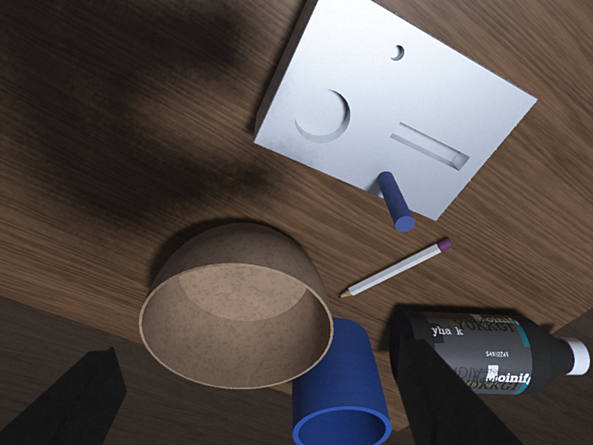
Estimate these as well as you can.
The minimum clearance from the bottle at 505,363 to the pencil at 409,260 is 3 centimeters.
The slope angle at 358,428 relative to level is 89 degrees.
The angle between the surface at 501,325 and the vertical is 5 degrees.
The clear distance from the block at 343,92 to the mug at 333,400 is 14 centimeters.
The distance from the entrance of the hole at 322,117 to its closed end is 1 centimeter.
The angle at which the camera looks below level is 54 degrees.
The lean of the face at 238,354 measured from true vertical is 10 degrees.
